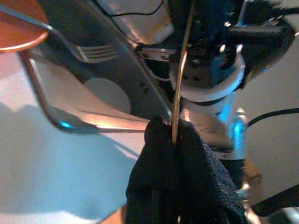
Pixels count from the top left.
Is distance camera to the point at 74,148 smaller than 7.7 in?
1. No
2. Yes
2. Yes
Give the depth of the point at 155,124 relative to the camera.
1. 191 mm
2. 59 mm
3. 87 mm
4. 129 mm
3. 87 mm
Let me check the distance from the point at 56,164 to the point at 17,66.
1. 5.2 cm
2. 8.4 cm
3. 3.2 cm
2. 8.4 cm
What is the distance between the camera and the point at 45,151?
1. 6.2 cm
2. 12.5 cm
2. 12.5 cm
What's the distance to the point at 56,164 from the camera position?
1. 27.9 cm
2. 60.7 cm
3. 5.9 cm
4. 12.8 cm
4. 12.8 cm
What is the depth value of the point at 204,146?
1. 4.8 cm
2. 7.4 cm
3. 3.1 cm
2. 7.4 cm
